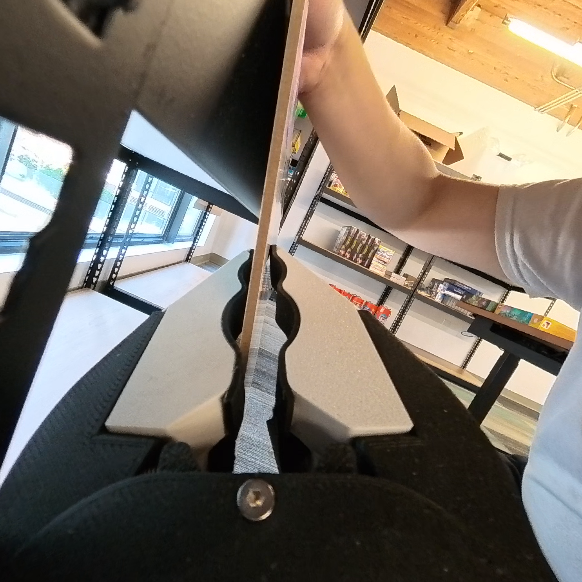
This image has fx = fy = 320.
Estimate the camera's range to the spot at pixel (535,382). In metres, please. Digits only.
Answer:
4.02
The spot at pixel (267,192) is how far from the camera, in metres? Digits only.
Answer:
0.09
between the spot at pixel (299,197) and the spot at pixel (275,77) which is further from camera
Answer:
spot at pixel (299,197)
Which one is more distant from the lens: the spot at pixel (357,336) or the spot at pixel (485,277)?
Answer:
spot at pixel (485,277)
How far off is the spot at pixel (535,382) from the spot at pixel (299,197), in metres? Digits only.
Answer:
3.51
